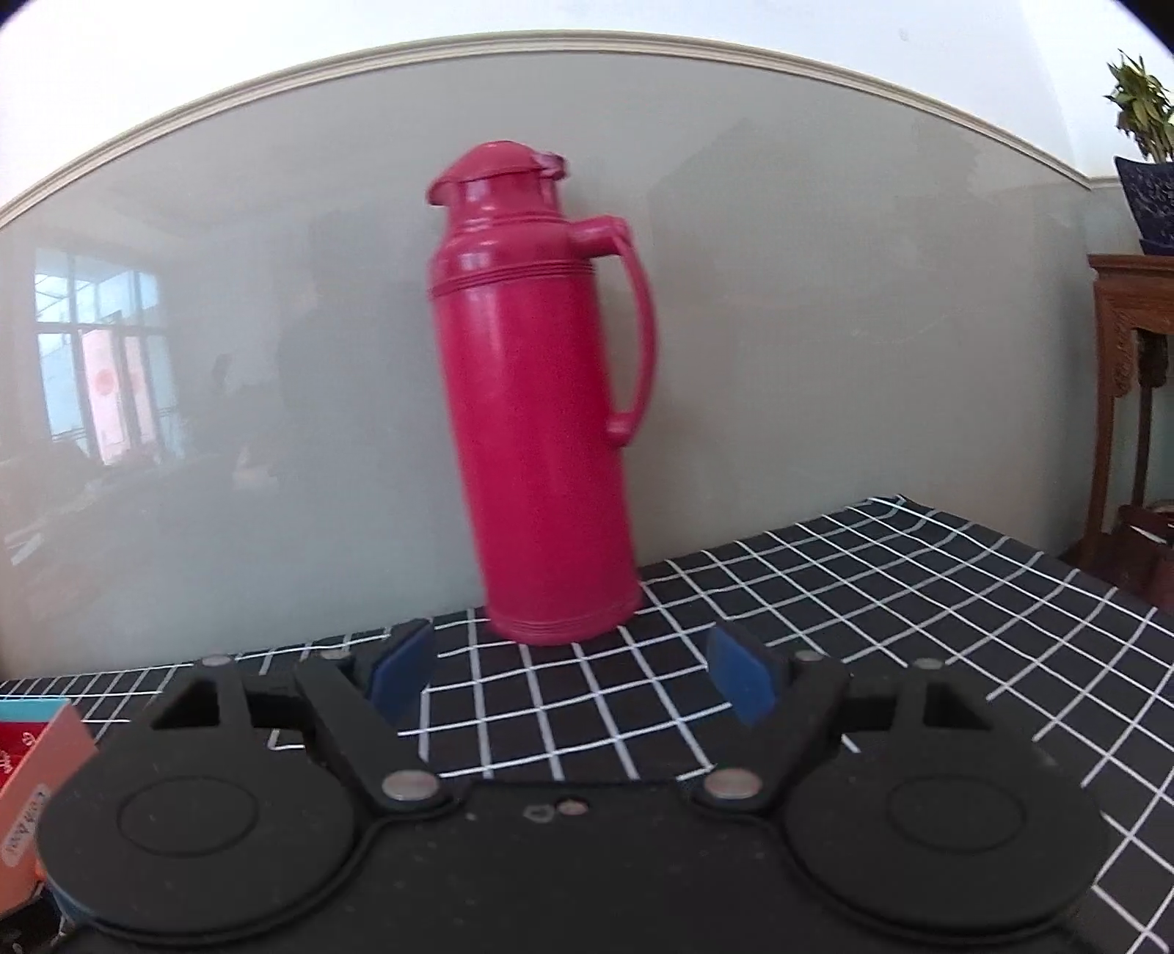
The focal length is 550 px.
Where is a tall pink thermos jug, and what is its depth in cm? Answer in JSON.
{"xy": [540, 432], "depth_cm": 37.8}
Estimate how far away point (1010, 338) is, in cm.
61.6
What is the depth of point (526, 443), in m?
0.380
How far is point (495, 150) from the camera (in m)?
0.338
